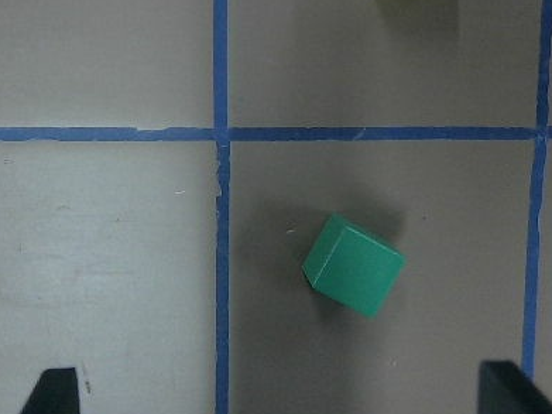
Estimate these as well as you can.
Measure the sideways offset of the green cube from the jaws.
=> right by 76 millimetres
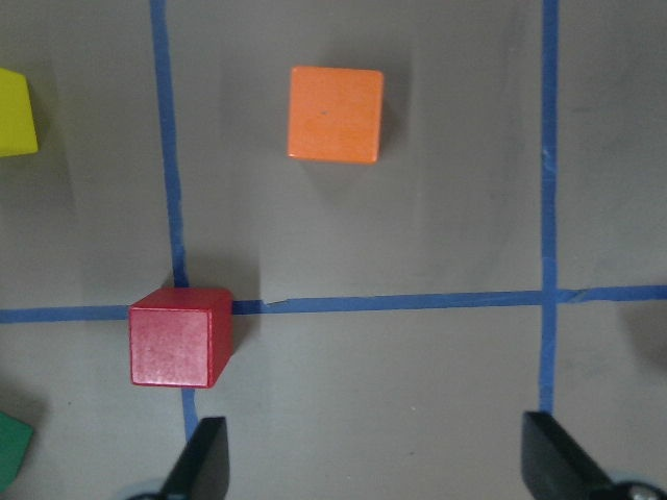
Measure the sideways offset of the red block @ (180, 336) from the jaws.
=> left by 102 millimetres
